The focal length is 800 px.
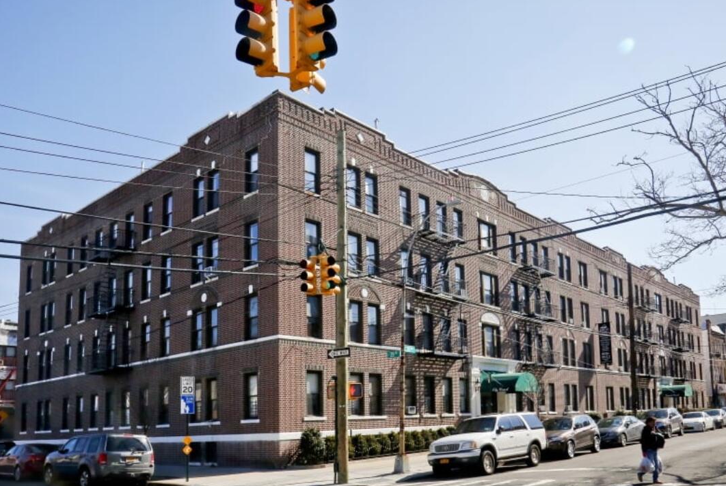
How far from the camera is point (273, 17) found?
26.5 ft

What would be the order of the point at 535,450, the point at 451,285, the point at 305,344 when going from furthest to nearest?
the point at 451,285 → the point at 305,344 → the point at 535,450

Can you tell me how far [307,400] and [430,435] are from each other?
724 cm

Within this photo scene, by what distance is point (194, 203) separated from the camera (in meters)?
35.7

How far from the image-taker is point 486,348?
4214cm

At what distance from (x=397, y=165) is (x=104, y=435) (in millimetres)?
18858

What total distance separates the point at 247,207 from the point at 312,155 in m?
3.43

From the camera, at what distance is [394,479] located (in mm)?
23408

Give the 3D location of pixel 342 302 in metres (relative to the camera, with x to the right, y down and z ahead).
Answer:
(-0.58, 1.69, 22.81)

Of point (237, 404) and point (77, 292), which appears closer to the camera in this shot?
point (237, 404)

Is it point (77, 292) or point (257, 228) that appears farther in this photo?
point (77, 292)

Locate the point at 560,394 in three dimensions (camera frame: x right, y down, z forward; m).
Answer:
(12.18, 9.30, 49.92)

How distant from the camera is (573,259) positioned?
180 ft

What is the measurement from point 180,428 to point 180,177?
444 inches

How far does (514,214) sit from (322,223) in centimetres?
1834

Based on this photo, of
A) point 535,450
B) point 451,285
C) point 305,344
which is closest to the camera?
point 535,450

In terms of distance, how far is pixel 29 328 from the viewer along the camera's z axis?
165 feet

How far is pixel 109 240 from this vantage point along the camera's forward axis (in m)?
41.8

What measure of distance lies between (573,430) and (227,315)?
14.0m

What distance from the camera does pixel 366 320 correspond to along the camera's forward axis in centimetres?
3375

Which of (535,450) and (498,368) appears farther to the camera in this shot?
(498,368)

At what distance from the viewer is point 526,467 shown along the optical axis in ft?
84.4

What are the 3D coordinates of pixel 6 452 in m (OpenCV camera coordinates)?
(-14.03, 8.26, 31.33)
